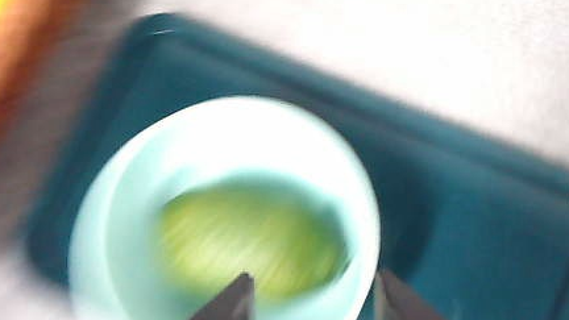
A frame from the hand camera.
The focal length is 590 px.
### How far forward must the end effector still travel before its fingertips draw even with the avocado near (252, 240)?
10.5 centimeters more.

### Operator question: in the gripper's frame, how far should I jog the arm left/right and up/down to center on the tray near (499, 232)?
Move the gripper 8.6 centimeters right and 6.3 centimeters down.

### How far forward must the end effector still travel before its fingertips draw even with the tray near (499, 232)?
13.8 centimeters more.

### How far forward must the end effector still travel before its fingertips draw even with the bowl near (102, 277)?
10.7 centimeters more.

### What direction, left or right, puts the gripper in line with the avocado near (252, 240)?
Left for the avocado near (252, 240).

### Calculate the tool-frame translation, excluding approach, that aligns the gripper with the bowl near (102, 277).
The alignment correction needed for the bowl near (102, 277) in gripper coordinates is 8.8 centimeters left and 6.6 centimeters down.

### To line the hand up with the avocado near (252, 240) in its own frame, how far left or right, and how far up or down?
Move 2.5 centimeters left and 4.8 centimeters down.

